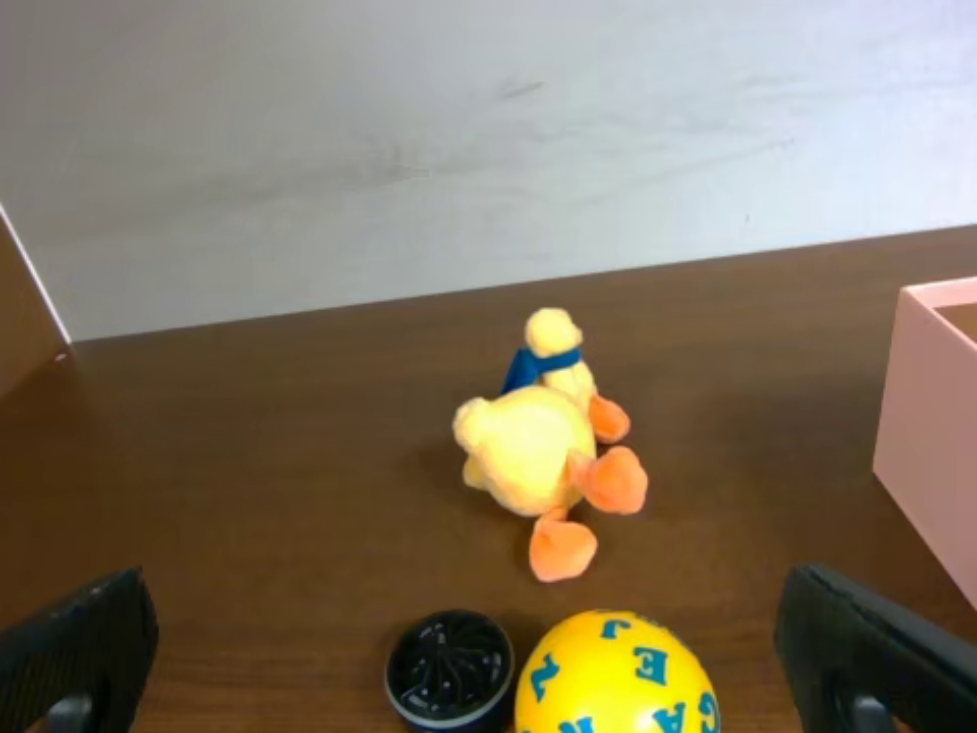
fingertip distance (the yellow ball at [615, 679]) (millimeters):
139
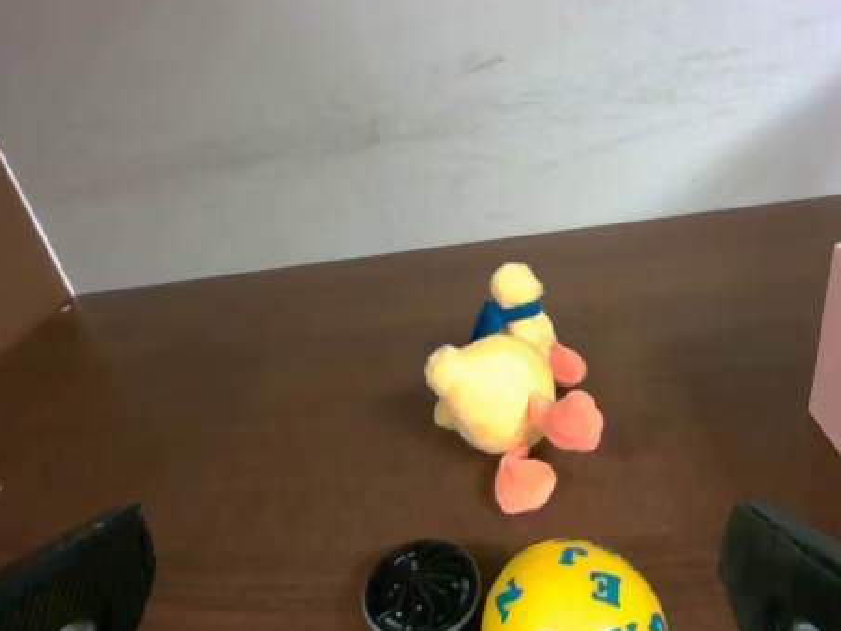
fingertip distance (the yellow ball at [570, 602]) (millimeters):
138
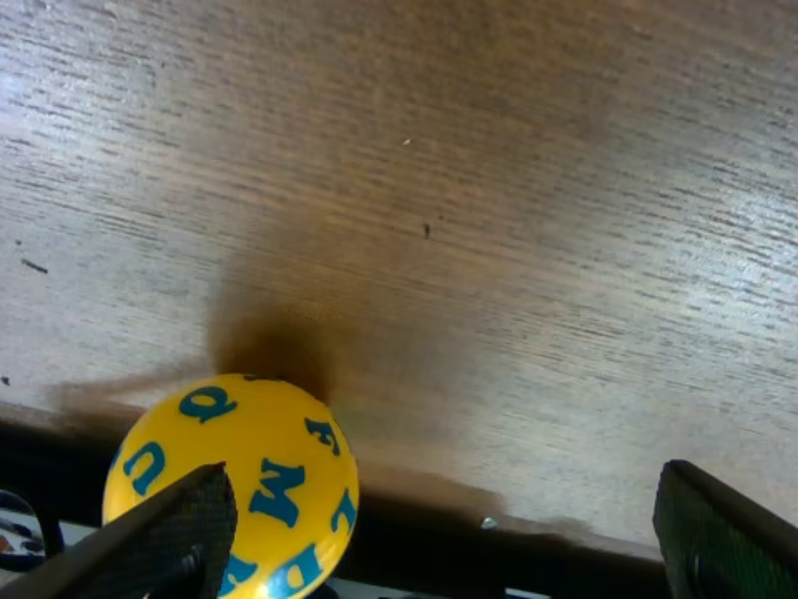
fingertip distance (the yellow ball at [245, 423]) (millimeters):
60
